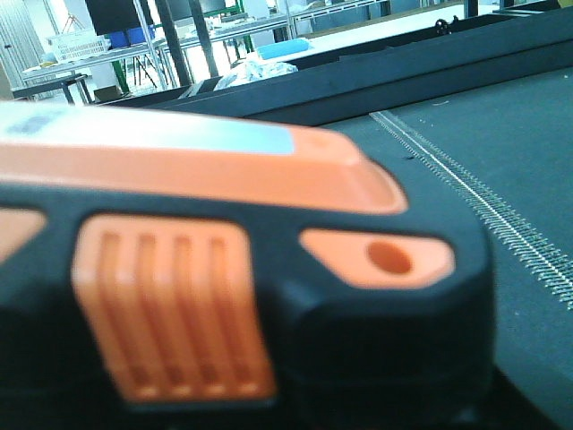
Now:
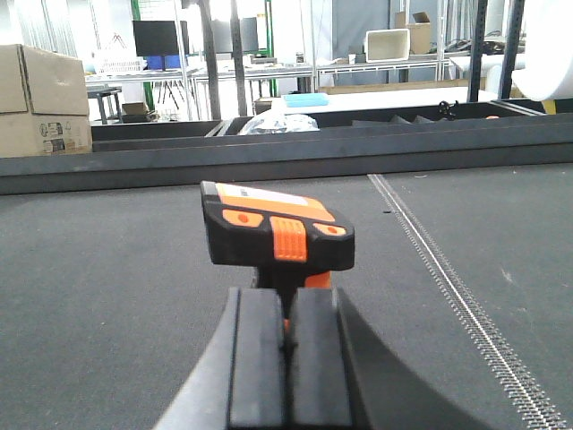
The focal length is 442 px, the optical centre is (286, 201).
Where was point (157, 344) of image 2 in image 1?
out of view
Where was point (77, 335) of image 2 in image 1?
out of view
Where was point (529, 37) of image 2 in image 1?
out of view
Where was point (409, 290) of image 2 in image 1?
hidden
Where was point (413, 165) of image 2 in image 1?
[427, 91]
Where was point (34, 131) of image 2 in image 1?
out of view
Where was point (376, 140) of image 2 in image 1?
[374, 65]
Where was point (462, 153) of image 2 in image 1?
[491, 64]
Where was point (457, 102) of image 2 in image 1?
[456, 18]
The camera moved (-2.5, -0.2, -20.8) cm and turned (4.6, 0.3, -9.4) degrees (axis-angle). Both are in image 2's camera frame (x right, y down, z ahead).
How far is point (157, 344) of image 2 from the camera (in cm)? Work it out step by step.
In image 1: out of view, so can't triangulate
Estimated depth ≈ 43.1 cm
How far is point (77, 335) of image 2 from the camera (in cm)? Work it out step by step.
In image 1: out of view, so can't triangulate
Estimated depth ≈ 45.3 cm
